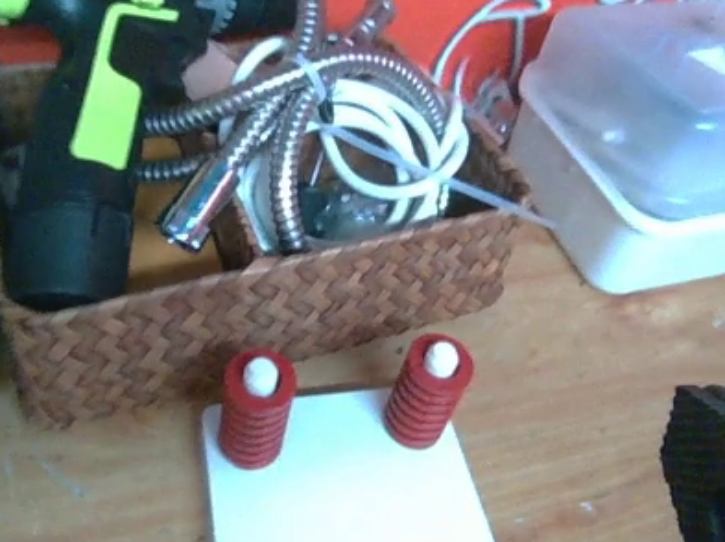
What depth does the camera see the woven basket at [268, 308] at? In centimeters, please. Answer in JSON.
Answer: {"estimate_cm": 32.9}
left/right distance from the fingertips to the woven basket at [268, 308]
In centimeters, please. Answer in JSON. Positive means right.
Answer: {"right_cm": -2.5}
